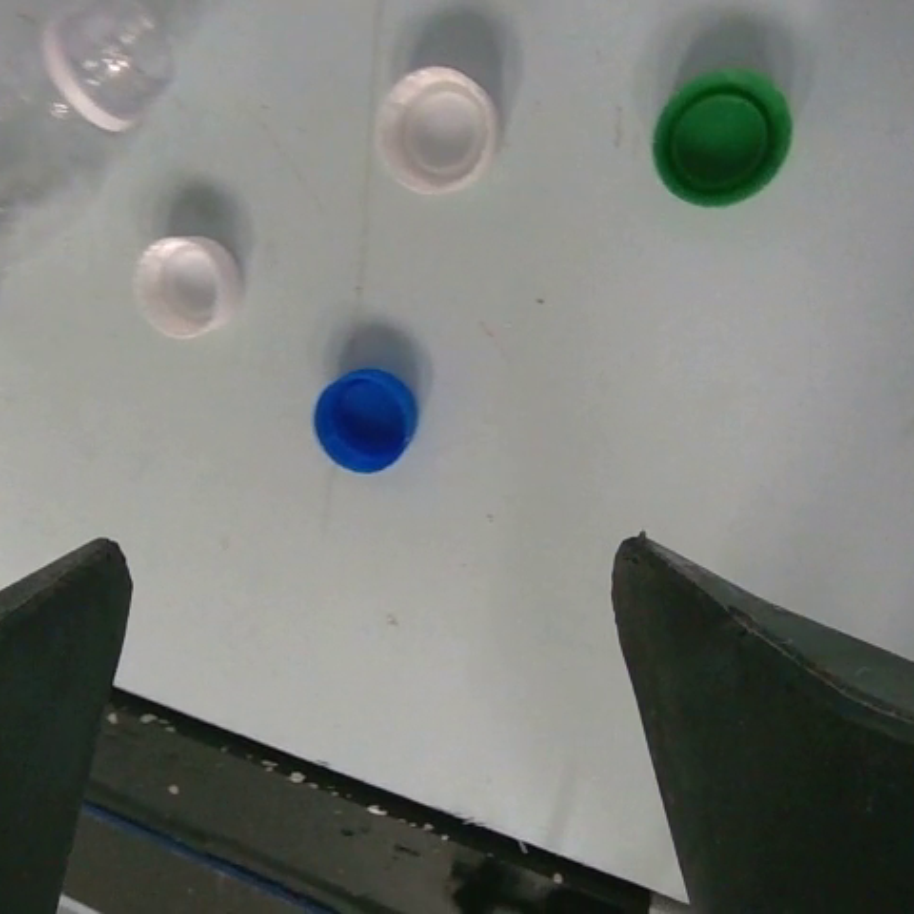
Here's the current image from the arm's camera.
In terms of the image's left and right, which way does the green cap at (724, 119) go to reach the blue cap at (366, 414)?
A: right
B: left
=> B
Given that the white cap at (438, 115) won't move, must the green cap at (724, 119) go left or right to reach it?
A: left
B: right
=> A
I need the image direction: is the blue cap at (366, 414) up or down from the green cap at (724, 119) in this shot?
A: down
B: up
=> A
